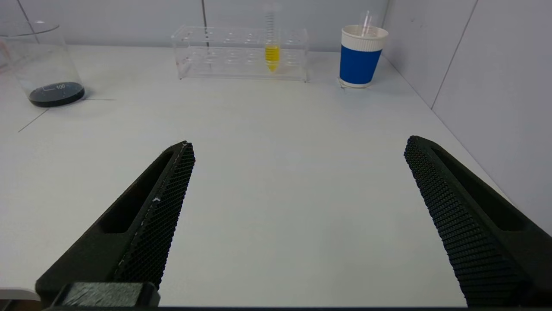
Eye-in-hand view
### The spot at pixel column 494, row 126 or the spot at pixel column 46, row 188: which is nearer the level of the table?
spot at pixel column 46, row 188

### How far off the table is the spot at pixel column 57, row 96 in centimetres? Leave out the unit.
1.6

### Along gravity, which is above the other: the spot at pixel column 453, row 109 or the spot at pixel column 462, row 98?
spot at pixel column 462, row 98

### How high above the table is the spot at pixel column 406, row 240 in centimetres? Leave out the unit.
0.0

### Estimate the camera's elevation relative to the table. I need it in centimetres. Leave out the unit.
21.1

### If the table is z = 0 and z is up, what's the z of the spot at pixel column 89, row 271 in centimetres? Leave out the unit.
14.7

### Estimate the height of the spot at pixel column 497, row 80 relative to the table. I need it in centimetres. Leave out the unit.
9.0

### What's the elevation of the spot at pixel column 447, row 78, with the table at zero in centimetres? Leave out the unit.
5.5

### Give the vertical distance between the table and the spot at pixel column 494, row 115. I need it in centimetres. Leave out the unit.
5.8

